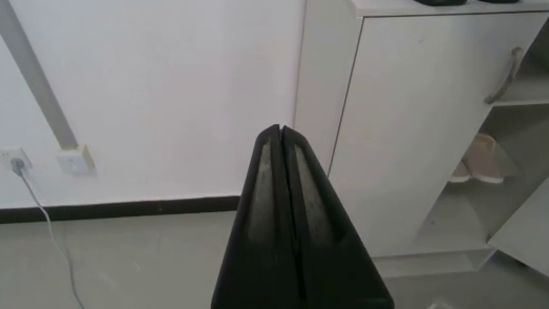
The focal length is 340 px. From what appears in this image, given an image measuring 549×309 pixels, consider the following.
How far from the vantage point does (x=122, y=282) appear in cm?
86.5

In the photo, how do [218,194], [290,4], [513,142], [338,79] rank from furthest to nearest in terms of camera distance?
[218,194] → [513,142] → [290,4] → [338,79]

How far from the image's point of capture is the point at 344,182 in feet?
1.955

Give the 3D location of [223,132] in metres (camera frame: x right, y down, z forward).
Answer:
(-0.126, -0.052, 0.823)

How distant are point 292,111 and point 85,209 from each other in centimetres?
63.4

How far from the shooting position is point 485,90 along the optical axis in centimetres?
50.3

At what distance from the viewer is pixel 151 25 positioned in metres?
0.627

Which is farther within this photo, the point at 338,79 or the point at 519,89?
the point at 519,89

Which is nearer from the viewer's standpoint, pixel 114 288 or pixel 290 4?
pixel 290 4

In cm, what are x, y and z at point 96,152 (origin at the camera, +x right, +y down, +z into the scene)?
(-43.5, -0.4, 80.6)

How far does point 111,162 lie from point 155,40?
13.90 inches

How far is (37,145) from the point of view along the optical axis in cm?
76.6

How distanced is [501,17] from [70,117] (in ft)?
2.579

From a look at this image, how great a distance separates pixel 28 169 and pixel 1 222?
248 mm

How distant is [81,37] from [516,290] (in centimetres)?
121.7

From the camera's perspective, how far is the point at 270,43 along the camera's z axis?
0.685 meters

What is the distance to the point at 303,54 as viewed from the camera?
66.6 cm

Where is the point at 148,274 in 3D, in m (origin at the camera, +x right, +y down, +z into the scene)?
(-0.332, 0.315, 0.883)

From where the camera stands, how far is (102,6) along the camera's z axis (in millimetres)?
590

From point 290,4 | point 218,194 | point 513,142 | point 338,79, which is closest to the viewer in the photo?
point 338,79

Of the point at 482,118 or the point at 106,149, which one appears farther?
the point at 106,149

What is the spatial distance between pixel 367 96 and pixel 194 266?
67.0 cm

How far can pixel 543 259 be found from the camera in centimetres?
80.3
